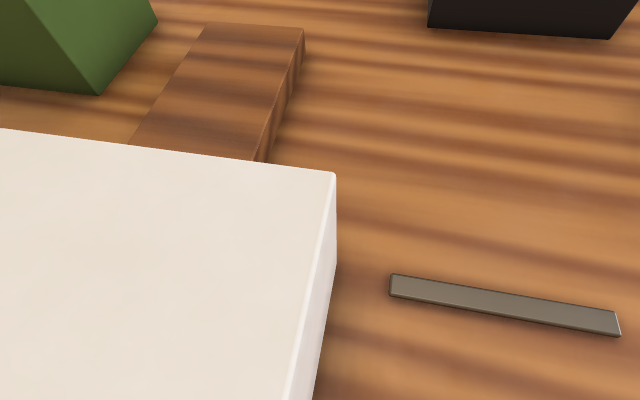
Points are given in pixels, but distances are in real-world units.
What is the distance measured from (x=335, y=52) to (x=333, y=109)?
8.4cm

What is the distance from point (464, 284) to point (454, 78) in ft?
0.66

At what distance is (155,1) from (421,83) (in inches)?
13.72

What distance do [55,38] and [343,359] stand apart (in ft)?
1.09

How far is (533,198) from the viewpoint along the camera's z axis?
0.24m

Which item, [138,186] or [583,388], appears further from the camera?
[583,388]

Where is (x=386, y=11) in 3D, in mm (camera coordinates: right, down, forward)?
(76, -216, 377)

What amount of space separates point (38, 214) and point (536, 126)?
333 mm

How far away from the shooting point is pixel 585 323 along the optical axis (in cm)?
18.8

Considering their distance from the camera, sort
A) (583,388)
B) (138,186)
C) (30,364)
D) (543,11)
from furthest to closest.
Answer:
(543,11), (583,388), (138,186), (30,364)

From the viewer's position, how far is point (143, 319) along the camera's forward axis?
10.6 cm

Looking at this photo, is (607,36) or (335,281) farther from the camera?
(607,36)

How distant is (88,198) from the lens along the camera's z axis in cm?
13.3

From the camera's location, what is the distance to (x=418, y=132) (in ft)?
0.91

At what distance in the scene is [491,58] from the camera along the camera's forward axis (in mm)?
324

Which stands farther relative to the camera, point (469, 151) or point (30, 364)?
point (469, 151)

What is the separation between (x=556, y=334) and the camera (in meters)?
0.19

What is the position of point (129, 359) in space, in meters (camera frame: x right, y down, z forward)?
(-0.058, 0.049, 0.100)

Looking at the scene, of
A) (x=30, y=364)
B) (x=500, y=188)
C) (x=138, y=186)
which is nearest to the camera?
(x=30, y=364)

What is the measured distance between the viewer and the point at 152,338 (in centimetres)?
10.3

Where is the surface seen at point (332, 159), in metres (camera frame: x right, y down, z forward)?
(0.010, -0.033, 0.266)

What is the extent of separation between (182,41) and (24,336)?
1.127ft

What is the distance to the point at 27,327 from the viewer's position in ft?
0.35
